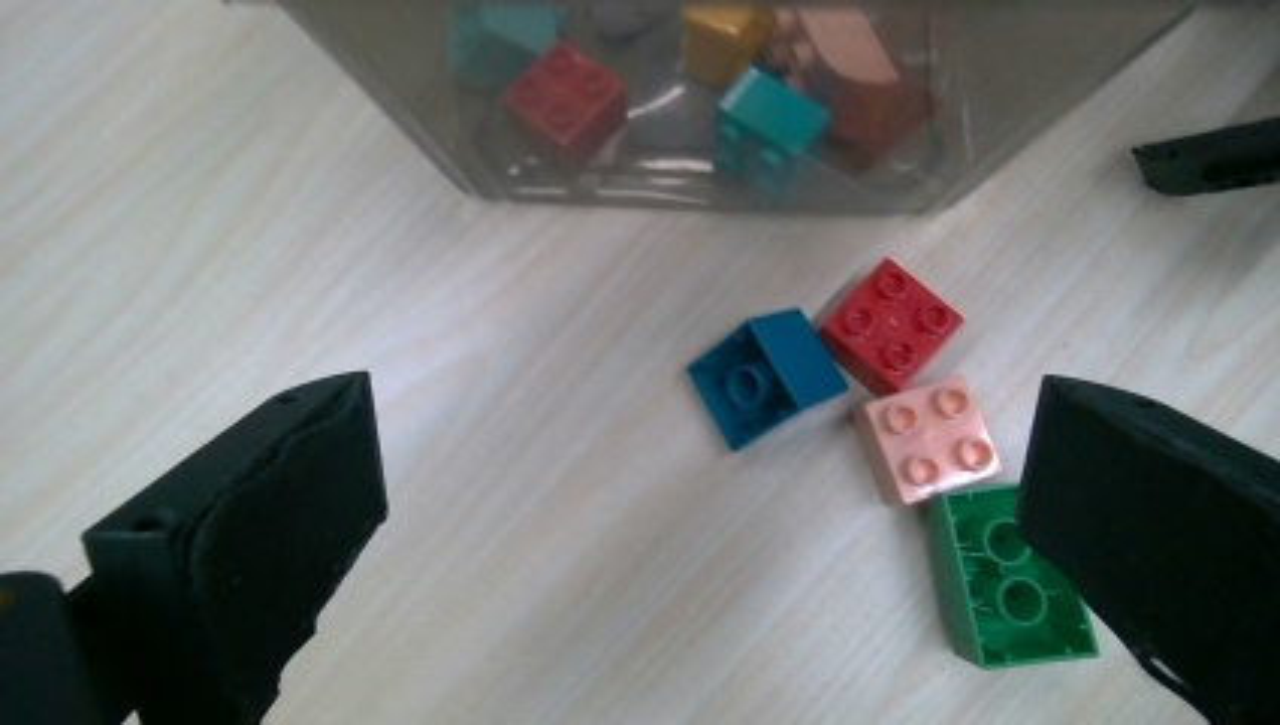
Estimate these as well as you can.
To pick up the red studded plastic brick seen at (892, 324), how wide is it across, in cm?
4 cm
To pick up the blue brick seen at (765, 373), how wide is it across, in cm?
4 cm
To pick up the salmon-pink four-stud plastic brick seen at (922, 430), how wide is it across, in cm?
3 cm
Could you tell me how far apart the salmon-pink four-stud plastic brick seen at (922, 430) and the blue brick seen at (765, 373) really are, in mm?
50 mm
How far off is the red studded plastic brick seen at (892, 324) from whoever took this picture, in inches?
8 in
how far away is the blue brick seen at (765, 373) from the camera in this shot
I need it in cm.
20 cm
